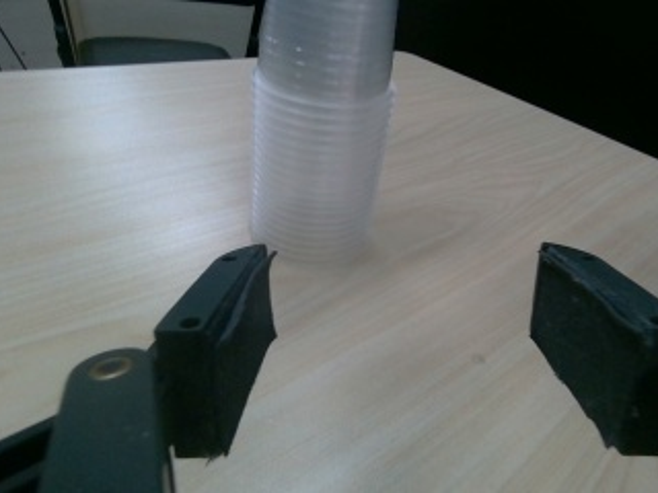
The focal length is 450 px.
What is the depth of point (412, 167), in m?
0.364
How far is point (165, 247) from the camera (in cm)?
24.3
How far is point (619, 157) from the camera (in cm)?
45.6
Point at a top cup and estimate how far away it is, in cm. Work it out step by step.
Position in the image: (325, 60)
Opposite edges: (260, 50), (391, 50)
Size in pixels = 391 - 260 = 131 px
Real size ≈ 5.9 cm
Distance = focal length · real size / size in pixels = 450 · 5.9 / 131 = 20.3 cm
